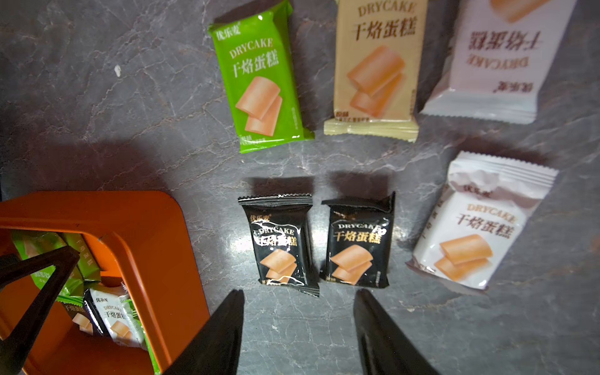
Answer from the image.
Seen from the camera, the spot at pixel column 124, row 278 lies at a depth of 139 mm.
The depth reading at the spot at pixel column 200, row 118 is 157 mm.
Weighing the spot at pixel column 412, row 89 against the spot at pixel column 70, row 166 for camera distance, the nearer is the spot at pixel column 412, row 89.
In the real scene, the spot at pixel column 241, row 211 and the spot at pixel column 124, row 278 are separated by 86 mm, point to point.
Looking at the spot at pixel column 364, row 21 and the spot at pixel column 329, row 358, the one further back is the spot at pixel column 329, row 358.
